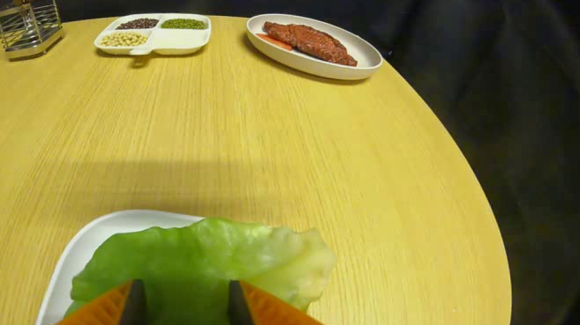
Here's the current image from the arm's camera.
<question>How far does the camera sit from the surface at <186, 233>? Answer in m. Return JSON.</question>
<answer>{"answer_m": 0.146}</answer>
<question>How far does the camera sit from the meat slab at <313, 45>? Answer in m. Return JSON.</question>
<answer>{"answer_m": 0.376}</answer>
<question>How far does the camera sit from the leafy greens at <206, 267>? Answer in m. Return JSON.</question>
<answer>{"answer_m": 0.138}</answer>
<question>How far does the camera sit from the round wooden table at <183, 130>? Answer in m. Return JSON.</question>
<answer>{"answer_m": 0.239}</answer>
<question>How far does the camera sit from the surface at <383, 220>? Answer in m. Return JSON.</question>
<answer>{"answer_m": 0.223}</answer>
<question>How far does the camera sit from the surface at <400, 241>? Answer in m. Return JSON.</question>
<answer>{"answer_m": 0.213}</answer>
